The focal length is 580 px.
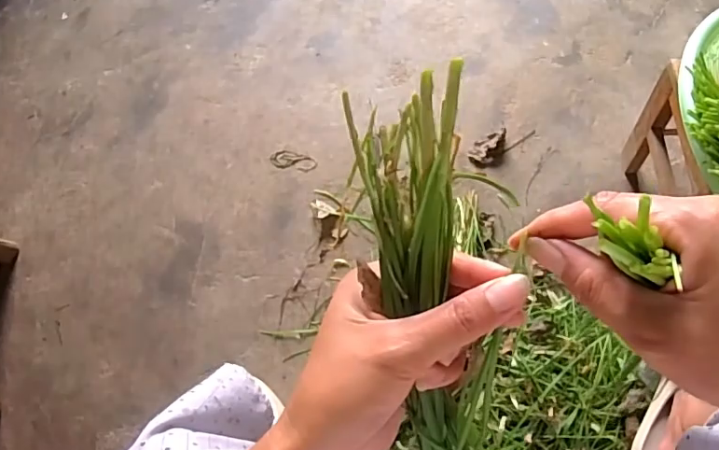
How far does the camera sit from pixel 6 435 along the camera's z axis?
35.17 inches

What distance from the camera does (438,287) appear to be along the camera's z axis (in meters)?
0.25

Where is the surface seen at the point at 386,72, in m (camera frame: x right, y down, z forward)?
(0.041, -0.264, 0.972)

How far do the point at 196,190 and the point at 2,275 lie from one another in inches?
18.43

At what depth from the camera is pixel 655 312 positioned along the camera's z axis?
0.19 meters

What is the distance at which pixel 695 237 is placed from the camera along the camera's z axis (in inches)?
7.15

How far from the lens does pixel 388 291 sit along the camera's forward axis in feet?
0.83

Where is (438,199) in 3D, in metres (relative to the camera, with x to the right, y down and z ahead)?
(0.033, -0.011, 0.241)

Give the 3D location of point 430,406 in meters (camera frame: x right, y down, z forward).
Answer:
(0.034, 0.088, 0.270)

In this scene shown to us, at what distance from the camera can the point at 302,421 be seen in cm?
24.0

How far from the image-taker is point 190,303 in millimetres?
905

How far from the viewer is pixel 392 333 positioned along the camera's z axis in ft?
0.77

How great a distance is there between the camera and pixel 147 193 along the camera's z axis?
38.77 inches
